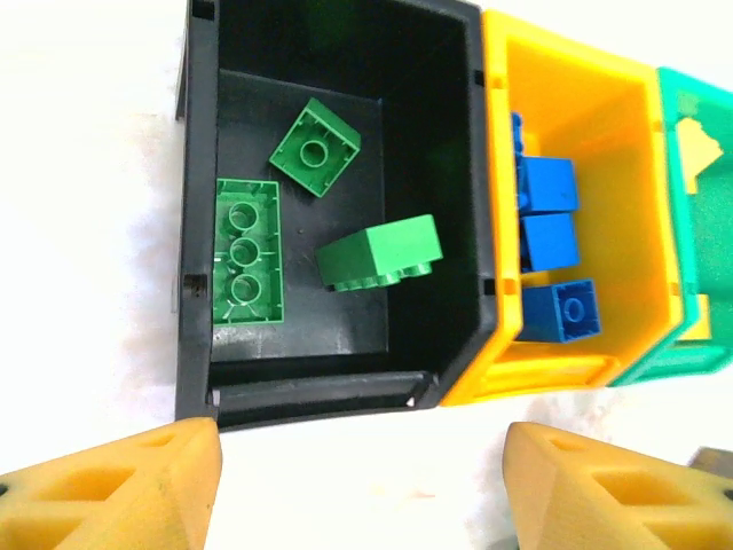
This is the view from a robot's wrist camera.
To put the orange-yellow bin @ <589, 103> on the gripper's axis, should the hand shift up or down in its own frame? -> Up
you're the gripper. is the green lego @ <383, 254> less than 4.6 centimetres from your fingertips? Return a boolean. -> False
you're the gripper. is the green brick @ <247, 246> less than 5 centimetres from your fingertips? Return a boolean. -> False
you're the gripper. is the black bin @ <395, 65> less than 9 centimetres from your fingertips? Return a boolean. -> False
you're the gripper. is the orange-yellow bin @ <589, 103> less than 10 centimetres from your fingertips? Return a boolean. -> False
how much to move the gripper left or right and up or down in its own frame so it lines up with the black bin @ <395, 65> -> 1.6 centimetres to the right, then 6.9 centimetres up
